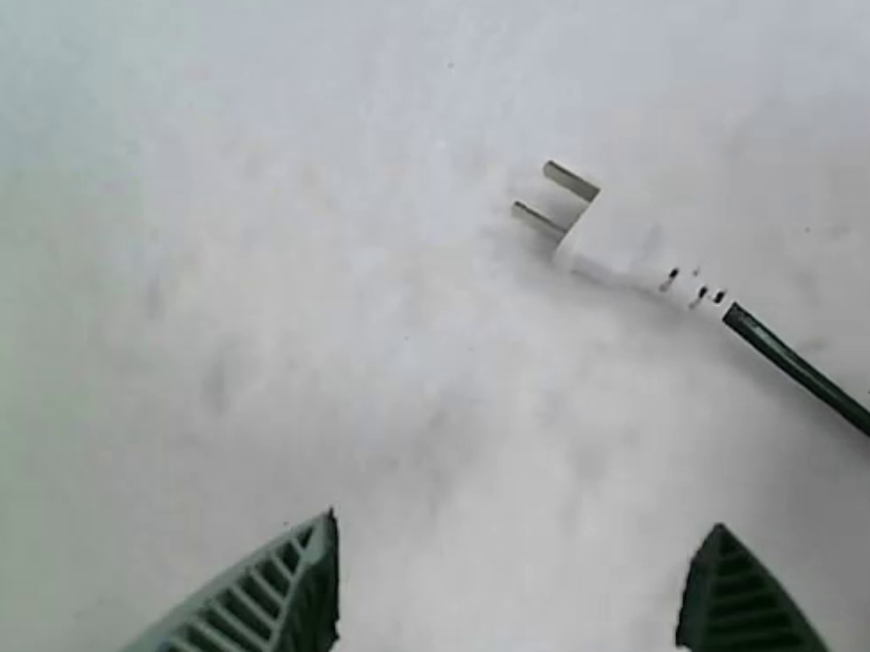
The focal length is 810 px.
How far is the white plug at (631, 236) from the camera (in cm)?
15.4
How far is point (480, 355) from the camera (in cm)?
16.7
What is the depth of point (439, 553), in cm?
16.0
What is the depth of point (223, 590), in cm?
10.6
